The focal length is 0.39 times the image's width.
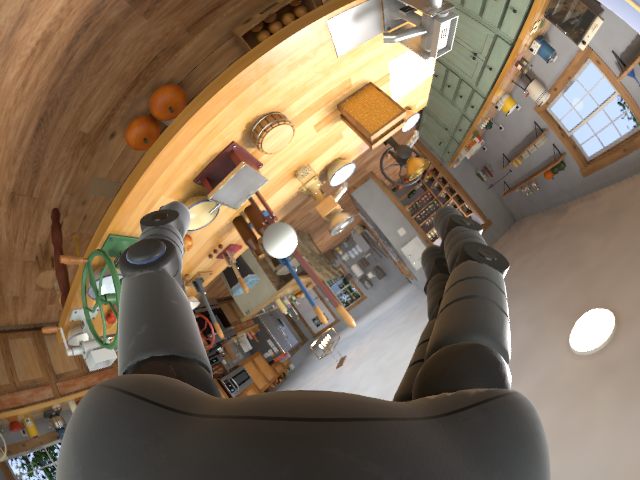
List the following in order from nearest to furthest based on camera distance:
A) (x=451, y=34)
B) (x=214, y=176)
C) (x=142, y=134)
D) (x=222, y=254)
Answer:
(x=451, y=34)
(x=214, y=176)
(x=142, y=134)
(x=222, y=254)

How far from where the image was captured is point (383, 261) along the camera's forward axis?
816.8 cm

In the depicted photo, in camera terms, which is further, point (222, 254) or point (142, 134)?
point (222, 254)

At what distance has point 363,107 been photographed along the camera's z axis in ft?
2.573

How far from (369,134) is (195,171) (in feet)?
1.874

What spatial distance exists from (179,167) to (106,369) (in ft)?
9.620

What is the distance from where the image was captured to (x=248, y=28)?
0.766m

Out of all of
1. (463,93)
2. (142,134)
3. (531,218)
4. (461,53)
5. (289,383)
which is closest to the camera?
(142,134)

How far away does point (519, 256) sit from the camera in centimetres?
234.9

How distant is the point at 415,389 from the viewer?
0.048 m

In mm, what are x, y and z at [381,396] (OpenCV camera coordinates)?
(593, 1509, 2004)

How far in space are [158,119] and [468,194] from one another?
4554 mm

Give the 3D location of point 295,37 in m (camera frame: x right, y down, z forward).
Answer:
(-0.060, -0.499, 0.464)

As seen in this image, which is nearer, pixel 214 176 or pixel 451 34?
pixel 451 34

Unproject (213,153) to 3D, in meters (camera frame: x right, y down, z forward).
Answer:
(-0.314, -0.255, 0.652)

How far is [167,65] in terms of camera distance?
768 mm

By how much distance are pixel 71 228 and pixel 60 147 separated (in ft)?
1.702

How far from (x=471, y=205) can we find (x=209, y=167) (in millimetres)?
4422

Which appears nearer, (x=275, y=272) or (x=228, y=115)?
(x=228, y=115)

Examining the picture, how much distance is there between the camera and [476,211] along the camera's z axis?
3.804 metres

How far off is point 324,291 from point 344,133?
68.5cm

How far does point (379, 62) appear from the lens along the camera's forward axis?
70.9 cm

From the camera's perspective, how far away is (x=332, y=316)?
8.432 metres
